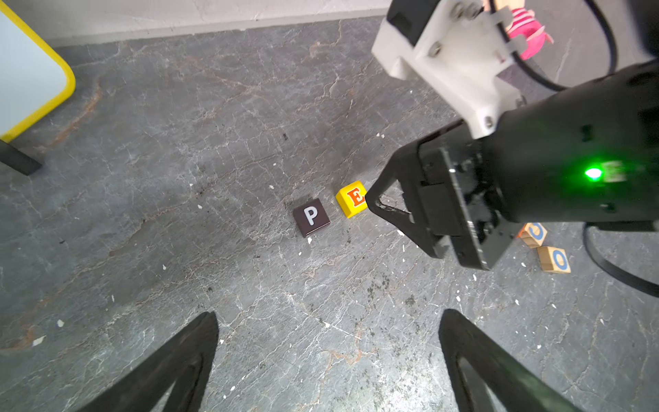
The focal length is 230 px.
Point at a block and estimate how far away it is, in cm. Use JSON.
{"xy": [351, 199], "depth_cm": 25.3}
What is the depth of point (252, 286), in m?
0.217
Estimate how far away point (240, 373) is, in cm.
19.2
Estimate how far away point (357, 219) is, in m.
0.268
